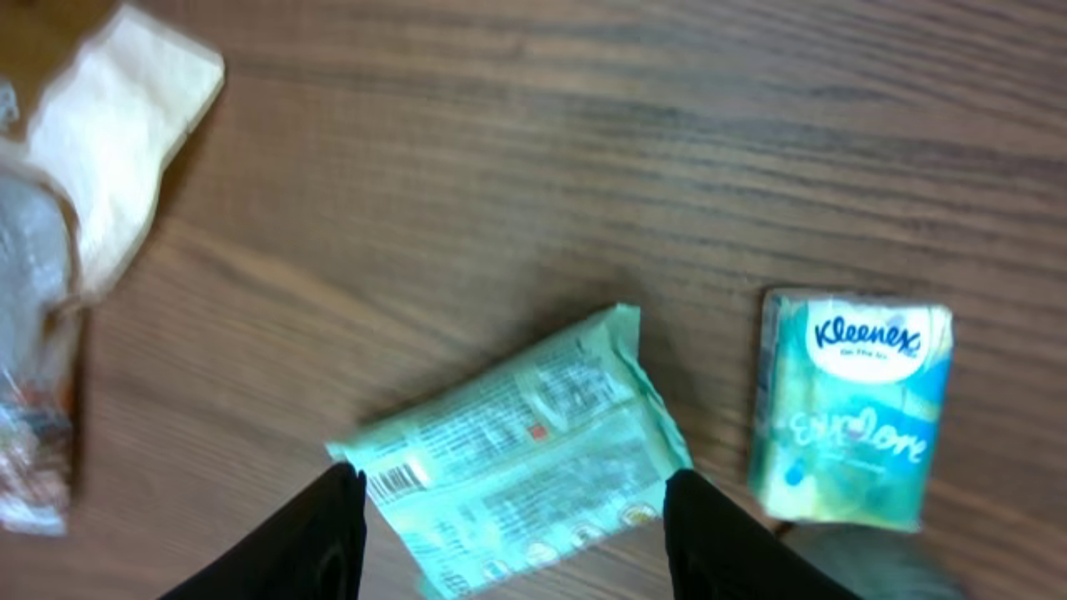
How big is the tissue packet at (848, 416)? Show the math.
Physical size ≈ 7.4 cm
Endpoints: (839, 521), (860, 297)
Size in the image = sqrt((860 - 839)^2 + (521 - 297)^2) = 225 px
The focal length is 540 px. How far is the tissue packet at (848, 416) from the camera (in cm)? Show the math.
Distance = focal length * physical size / size in the image = 540 * 7.4 / 225 = 17.8 cm
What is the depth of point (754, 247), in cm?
18.8
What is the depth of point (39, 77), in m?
0.188
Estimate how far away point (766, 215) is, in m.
0.186
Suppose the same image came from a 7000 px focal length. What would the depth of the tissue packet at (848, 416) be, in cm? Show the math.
Distance = focal length * physical size / size in the image = 7000 * 7.4 / 225 = 230.2 cm
